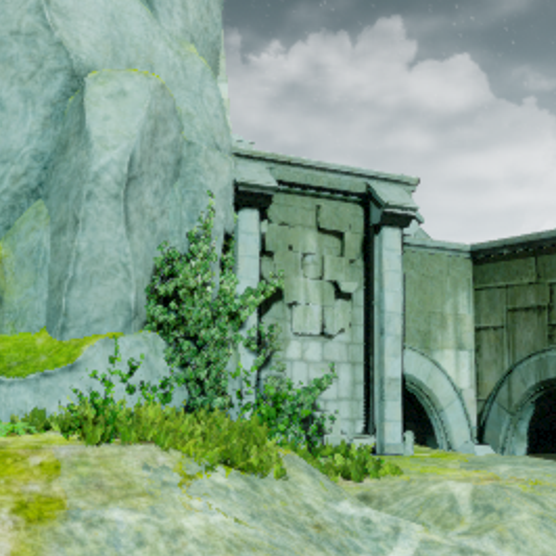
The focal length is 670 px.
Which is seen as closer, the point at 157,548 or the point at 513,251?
the point at 157,548

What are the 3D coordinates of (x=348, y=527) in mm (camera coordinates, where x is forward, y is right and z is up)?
(7343, 693, -2647)

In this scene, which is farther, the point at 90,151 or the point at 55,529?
the point at 90,151

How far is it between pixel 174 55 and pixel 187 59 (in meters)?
0.26

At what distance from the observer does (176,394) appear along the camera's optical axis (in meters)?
10.0

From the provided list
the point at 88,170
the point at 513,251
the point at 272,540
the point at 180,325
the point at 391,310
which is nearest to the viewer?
the point at 272,540

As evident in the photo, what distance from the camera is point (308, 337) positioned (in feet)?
46.3

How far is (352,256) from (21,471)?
990 centimetres

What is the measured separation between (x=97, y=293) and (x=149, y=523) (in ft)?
15.2

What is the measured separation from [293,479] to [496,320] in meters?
9.70

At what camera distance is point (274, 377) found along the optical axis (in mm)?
13634

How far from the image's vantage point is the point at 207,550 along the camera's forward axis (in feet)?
17.8

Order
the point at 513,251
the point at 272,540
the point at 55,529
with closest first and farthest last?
the point at 55,529, the point at 272,540, the point at 513,251

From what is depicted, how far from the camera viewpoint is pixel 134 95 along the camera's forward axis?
32.6 ft

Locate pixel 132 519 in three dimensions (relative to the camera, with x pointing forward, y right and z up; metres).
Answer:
(5.55, -1.24, -2.01)

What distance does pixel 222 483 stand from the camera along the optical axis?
22.2 feet

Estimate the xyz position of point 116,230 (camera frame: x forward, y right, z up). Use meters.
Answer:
(9.54, -2.41, 0.70)

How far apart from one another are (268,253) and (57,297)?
5284 mm

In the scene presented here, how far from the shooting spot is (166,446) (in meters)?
6.67

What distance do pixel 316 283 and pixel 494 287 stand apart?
4.67 metres

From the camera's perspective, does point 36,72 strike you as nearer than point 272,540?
No

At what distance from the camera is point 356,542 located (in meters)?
7.10

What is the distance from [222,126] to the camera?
41.3 ft
